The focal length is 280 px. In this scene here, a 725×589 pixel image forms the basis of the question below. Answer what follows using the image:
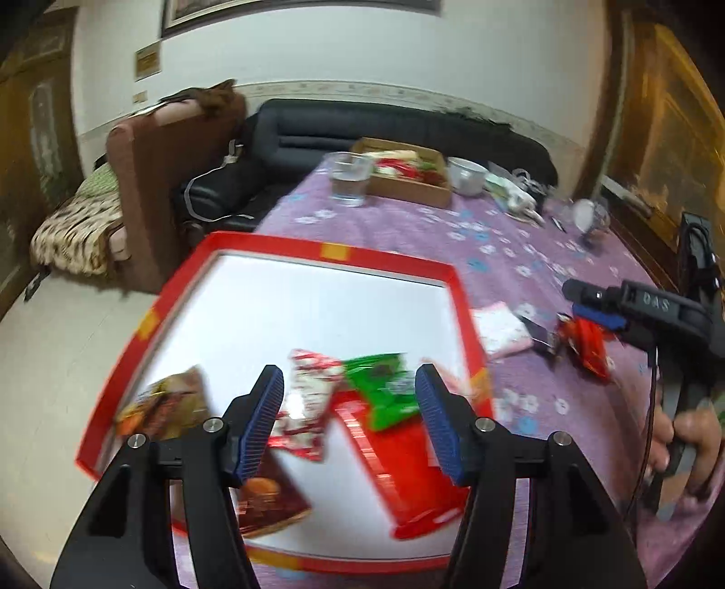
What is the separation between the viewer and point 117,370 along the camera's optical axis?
13.9 centimetres

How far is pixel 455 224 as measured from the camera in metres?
0.407

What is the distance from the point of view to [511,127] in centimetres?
125.0

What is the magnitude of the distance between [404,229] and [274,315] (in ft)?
0.741

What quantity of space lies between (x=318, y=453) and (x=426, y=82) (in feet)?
5.889

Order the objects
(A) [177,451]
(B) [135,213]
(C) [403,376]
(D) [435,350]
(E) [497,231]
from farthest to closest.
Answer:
(B) [135,213], (E) [497,231], (D) [435,350], (C) [403,376], (A) [177,451]

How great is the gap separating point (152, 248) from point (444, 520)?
135.1cm

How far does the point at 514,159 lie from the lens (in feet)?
4.067

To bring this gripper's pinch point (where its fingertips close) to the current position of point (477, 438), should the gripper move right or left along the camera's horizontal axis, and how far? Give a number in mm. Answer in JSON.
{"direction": "right", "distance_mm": 37}

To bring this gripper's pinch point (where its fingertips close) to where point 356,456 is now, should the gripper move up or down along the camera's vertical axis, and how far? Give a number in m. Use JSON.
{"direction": "down", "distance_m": 0.061}

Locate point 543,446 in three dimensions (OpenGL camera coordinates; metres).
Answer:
(0.059, -0.045, -0.060)

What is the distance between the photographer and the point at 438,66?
1.148m

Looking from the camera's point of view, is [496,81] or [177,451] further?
[496,81]

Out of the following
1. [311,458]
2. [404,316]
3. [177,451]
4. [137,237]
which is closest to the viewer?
[177,451]

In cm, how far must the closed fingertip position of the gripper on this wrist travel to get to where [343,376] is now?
3.9

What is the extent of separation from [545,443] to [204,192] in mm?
1260

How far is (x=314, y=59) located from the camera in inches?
47.53

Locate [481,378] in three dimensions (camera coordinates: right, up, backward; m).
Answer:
(0.096, -0.059, -0.180)

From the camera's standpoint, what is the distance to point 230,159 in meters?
1.227

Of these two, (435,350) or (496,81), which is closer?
(435,350)

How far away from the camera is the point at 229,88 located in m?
1.044

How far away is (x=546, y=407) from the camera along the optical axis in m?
0.187

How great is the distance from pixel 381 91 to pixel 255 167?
0.862 m

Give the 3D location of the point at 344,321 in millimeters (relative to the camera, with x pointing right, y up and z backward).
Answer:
(-4, -20, -235)

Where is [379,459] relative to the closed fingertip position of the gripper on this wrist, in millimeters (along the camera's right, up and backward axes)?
(17, -57, -9)

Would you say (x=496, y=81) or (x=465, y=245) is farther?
(x=496, y=81)

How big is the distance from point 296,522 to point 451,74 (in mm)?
1883
